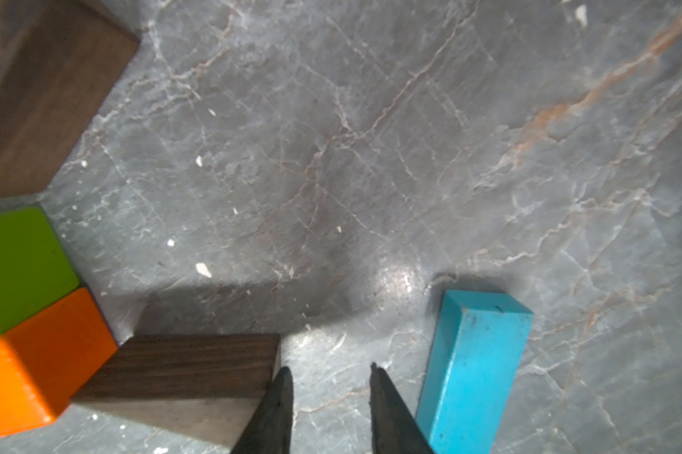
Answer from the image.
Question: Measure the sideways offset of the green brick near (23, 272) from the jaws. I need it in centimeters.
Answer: Left by 9.7 cm

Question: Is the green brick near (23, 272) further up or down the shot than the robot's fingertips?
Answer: Up

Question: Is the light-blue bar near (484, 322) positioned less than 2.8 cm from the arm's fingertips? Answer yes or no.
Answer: No

